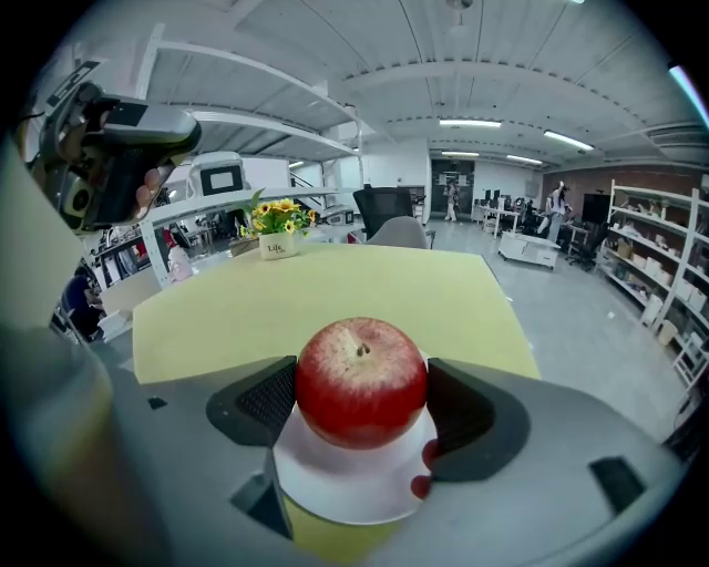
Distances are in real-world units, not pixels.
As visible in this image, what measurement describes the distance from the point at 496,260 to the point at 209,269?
3.379 metres

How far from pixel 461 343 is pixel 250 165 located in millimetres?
5751

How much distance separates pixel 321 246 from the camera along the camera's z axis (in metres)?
0.569

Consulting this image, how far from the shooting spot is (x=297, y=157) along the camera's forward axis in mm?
1559

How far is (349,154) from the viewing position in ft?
5.275

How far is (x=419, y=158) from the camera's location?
4337mm

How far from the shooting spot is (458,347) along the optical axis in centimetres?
16.8

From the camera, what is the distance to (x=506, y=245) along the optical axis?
2294mm

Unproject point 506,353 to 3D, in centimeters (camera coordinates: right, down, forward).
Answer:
(17.1, 8.7, 14.6)

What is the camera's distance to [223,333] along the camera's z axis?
198 millimetres

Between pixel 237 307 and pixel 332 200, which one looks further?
pixel 332 200

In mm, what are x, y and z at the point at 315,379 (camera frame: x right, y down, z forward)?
(-20, 46, 69)

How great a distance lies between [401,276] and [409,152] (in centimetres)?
578.8

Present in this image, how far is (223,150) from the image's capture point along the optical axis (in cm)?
88.2

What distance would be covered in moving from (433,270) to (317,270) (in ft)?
0.862

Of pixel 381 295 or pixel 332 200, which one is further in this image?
pixel 332 200

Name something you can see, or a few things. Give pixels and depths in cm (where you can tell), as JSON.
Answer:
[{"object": "apple", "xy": [360, 381], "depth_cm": 6.5}, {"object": "plate", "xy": [343, 487]}]

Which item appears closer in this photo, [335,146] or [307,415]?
[307,415]
